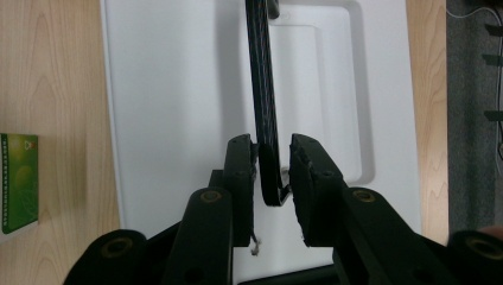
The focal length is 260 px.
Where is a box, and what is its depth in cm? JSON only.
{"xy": [18, 145], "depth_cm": 21.7}
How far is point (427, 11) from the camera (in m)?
0.334
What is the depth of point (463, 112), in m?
1.115
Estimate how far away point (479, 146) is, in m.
1.135
